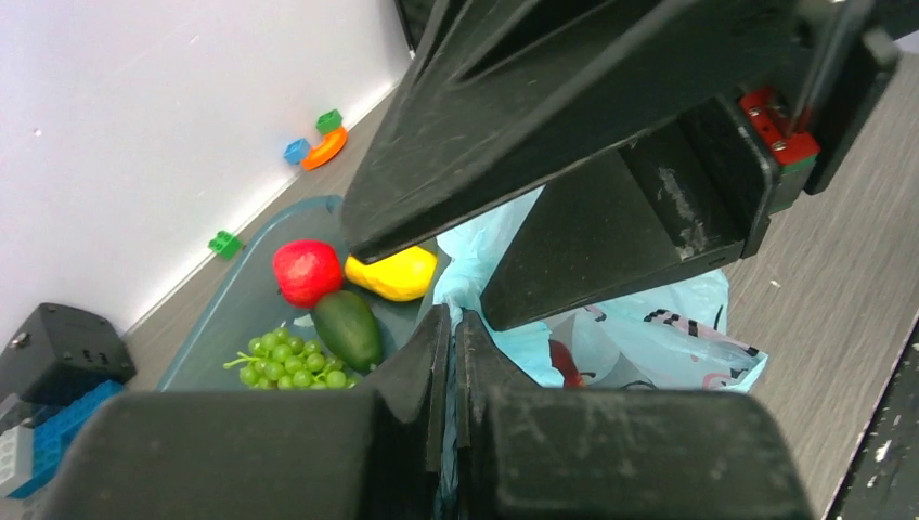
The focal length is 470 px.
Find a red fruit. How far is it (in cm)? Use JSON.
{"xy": [308, 268], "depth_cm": 50.0}
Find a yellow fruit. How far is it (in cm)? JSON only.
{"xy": [397, 276], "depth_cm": 48.1}
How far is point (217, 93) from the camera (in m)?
0.605
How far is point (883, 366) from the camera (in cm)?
36.2
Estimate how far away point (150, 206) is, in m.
0.601
